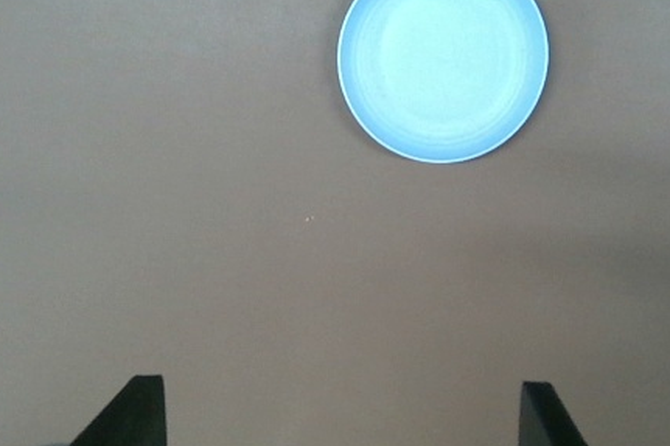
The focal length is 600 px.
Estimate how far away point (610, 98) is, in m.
0.590
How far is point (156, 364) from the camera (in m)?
0.681
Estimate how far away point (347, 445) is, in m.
0.685
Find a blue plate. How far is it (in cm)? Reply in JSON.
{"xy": [443, 42], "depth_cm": 58.3}
